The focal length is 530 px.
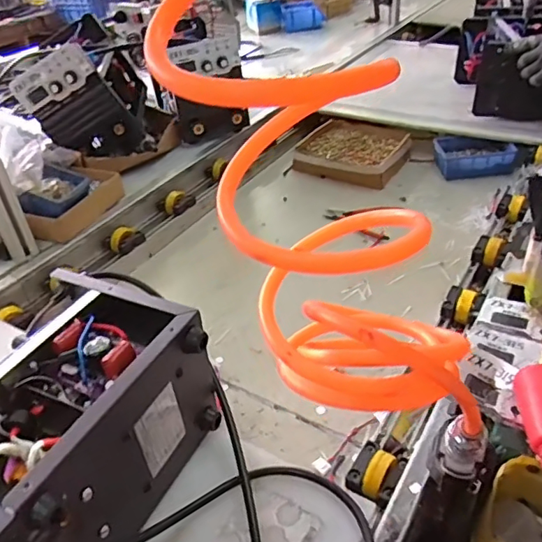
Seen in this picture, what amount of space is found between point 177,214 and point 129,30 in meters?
0.559

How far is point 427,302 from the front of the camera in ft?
2.671

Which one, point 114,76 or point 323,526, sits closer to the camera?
point 323,526

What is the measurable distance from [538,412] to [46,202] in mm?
725

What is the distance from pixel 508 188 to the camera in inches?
41.12

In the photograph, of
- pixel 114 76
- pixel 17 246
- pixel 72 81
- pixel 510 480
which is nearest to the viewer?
pixel 510 480

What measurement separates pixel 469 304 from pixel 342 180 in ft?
1.623

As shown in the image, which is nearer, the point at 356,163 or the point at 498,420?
the point at 498,420

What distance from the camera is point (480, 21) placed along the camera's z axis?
3.972 ft

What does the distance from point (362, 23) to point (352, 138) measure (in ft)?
2.418

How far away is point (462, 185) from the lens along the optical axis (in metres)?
1.083

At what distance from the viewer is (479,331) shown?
62.9 cm

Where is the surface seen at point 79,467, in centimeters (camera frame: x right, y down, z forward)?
(-13.8, 14.2, 38.6)

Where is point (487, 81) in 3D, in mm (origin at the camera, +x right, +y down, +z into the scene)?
(452, -395, 1114)

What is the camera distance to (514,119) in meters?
1.145

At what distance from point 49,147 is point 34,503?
2.481 ft

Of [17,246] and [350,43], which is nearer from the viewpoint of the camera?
[17,246]

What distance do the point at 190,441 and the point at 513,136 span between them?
3.027 ft

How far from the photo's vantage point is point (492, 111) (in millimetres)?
1157

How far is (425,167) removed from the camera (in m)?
1.137

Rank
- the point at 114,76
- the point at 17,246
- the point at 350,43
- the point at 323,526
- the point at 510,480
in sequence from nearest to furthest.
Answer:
the point at 323,526, the point at 510,480, the point at 17,246, the point at 114,76, the point at 350,43

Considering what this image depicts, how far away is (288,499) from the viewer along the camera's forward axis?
494 mm

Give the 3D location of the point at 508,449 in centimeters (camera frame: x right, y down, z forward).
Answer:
(22.7, 17.0, 51.0)
